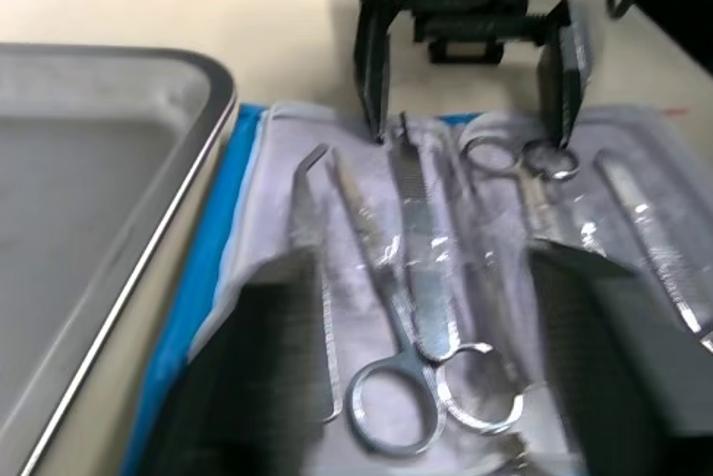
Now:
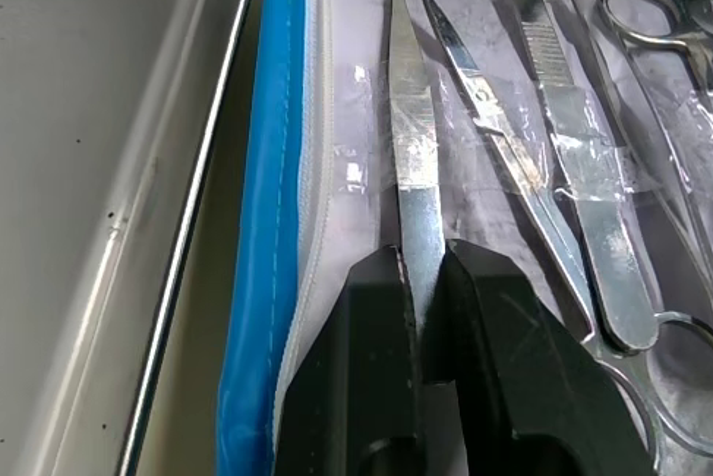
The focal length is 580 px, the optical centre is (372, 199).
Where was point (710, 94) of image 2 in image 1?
[528, 206]
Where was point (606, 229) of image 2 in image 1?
[431, 288]
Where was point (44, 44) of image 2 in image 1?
[78, 171]
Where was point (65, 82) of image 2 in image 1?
[88, 194]
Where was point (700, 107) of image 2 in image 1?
[520, 214]
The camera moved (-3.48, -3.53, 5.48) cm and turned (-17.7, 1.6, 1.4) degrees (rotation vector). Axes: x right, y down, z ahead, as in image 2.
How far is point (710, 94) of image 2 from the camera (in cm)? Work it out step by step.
Same point in image 1: (528, 206)
Lens distortion: small
With the camera's turn undone = (528, 206) rotated by (17.7, -1.6, -1.4) degrees = (515, 18)
Shift in x = 515 - 710 = -195 px
Pixels from centre = 515 - 372 = 143 px
Depth = (focal length * move right - pixels from centre * move ahead) / shift = (580 * (-3.48) - 143 * 5.48) / (-195) = (-2018.4 - 783.64) / (-195) = -2802.04 / (-195) = 14.4 cm
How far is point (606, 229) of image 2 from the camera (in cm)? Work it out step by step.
Same point in image 1: (431, 288)
Lens distortion: small
With the camera's turn undone = (431, 288) rotated by (17.7, -1.6, -1.4) degrees = (415, 106)
Shift in x = 415 - 606 = -191 px
Pixels from centre = 415 - 372 = 43 px
Depth = (focal length * move right - pixels from centre * move ahead) / shift = (580 * (-3.48) - 43 * 5.48) / (-191) = (-2018.4 - 235.64) / (-191) = -2254.04 / (-191) = 11.8 cm
